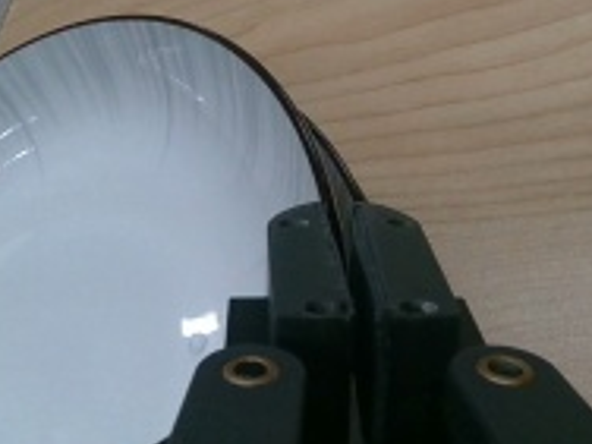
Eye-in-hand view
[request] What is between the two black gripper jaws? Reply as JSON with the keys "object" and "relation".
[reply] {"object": "dark rim of a white dish", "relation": "between the gripper jaws"}
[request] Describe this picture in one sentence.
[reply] A black gripper has its jaws at the dark edge of a shiny white dish, with a light wood surface behind it.
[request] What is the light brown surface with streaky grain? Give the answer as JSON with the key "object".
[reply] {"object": "wooden surface"}
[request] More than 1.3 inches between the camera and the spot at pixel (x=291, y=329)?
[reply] yes
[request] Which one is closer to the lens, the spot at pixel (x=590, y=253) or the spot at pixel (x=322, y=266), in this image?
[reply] the spot at pixel (x=322, y=266)
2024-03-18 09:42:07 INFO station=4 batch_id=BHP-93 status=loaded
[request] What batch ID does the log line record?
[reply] The batch ID recorded is BHP-93.
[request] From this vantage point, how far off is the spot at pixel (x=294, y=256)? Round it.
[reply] 4 inches
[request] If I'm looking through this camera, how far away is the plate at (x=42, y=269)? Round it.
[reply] 7 inches
